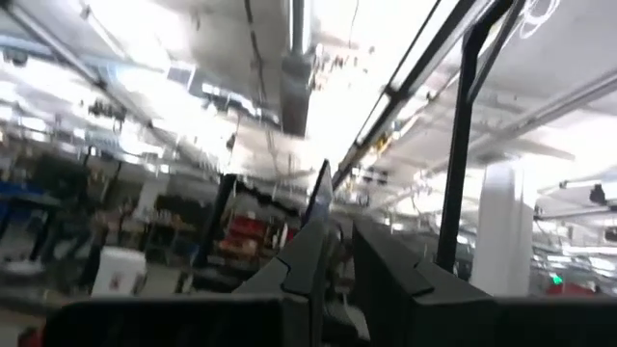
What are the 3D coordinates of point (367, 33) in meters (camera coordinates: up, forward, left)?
(1.184, 2.570, -0.467)

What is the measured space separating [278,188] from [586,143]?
14.563 ft

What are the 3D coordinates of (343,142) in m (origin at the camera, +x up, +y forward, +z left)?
(0.503, 4.597, -0.476)

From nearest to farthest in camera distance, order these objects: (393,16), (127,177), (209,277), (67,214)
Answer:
(209,277), (393,16), (67,214), (127,177)

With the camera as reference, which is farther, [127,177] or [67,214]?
[127,177]

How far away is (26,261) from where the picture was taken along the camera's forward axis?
12.378 feet

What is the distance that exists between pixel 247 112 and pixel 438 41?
9.746 feet

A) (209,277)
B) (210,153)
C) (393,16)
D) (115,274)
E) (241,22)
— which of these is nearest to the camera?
(209,277)

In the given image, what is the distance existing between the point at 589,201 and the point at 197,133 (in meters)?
6.171

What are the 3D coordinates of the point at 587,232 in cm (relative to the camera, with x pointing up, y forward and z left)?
(-88.1, 482.3, -431.6)

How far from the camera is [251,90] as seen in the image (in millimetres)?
3963

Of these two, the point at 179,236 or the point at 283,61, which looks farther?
the point at 179,236

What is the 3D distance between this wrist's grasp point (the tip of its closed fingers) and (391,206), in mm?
5683

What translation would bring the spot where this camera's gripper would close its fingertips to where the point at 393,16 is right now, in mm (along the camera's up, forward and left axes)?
(1229, 2243, -616)

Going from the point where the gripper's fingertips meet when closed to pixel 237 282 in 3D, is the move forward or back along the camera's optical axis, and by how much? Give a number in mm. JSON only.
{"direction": "forward", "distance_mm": 1000}

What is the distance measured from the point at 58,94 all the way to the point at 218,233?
5.409m

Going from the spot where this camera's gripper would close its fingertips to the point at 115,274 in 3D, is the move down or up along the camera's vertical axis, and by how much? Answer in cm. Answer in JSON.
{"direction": "down", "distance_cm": 102.5}

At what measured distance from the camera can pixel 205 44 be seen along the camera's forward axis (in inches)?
130.66

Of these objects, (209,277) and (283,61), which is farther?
(283,61)

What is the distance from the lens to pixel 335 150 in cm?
495.3

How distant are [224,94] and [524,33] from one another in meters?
3.106

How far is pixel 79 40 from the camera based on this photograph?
3643 millimetres

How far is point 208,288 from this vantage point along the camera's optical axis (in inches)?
43.34

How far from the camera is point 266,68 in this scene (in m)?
3.492

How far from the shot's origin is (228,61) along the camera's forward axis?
3.508 m

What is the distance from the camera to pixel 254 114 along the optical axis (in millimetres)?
4157

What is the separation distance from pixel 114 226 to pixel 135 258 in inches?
63.76
